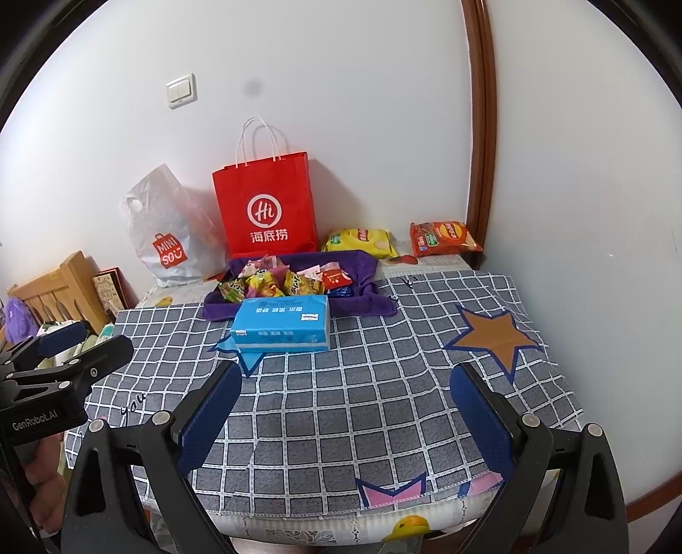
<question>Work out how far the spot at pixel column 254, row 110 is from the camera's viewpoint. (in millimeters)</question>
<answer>approximately 515 mm</answer>
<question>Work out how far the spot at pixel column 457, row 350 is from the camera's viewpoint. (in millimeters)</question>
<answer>approximately 388 mm</answer>
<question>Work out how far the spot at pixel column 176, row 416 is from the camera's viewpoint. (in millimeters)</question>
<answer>approximately 65 mm</answer>
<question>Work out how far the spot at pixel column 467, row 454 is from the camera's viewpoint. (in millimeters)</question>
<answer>approximately 245 mm</answer>
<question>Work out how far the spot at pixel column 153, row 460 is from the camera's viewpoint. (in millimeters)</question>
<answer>approximately 45 mm</answer>
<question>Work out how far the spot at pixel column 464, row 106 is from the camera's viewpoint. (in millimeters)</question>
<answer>approximately 531 mm</answer>
